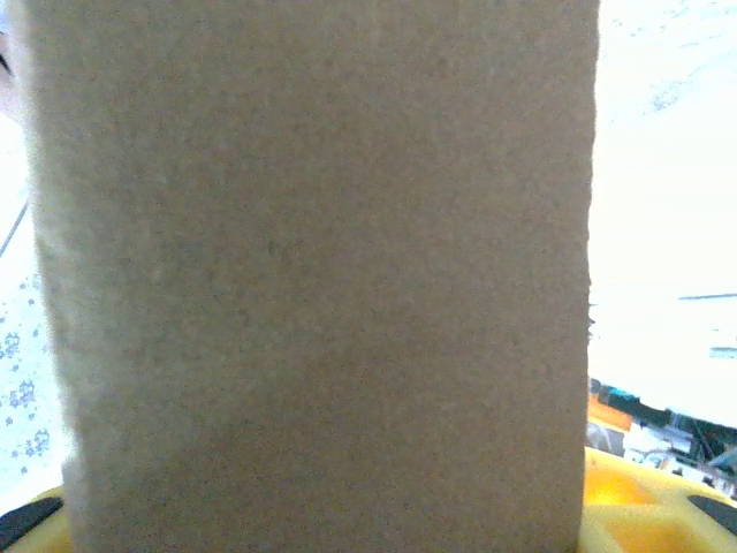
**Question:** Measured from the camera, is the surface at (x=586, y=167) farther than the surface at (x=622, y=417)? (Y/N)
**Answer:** N.

